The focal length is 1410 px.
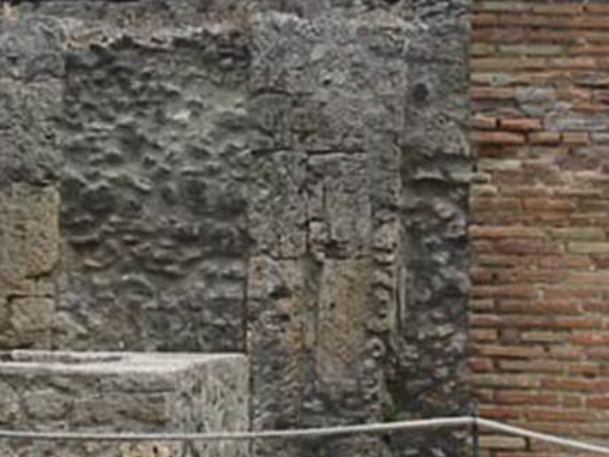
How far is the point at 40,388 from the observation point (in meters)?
5.75

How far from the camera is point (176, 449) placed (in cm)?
578

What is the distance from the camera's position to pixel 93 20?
9.40 meters

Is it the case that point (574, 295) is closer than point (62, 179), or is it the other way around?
point (574, 295)

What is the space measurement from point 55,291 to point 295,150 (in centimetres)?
170

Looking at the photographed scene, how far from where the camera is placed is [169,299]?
8520 mm

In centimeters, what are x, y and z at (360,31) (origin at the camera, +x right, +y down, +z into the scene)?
(33, -117, 835)

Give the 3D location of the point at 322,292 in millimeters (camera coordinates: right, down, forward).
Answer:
(105, 377, 8293)

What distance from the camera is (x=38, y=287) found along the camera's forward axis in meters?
8.63

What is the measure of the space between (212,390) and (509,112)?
2244 mm

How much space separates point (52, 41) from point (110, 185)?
977 millimetres

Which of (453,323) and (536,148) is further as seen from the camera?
(453,323)

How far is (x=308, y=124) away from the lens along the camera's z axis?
8.35m

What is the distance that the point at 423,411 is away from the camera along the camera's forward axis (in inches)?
324

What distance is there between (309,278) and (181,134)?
1.19m

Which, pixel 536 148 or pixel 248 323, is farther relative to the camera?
pixel 248 323

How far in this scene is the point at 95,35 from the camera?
8.77 meters

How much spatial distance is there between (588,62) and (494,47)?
0.34m

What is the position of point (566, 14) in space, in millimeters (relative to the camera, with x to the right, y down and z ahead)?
(928, -758, 4944)

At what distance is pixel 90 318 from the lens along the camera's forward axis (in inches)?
338

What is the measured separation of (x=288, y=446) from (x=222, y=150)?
1.81m
